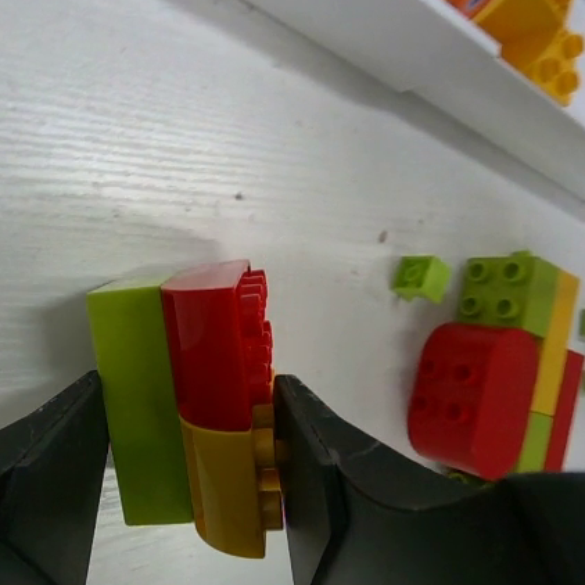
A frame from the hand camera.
<question>If the white plastic tray at pixel column 399, row 40 swapped spots with whatever lies at the centre of the frame, would the centre item head left or right? Format: JSON</question>
<answer>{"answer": "right"}</answer>
<question>Is a small leftward camera yaw a good way to centre the white plastic tray at pixel column 399, row 40? Format: JSON</question>
<answer>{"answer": "no"}</answer>
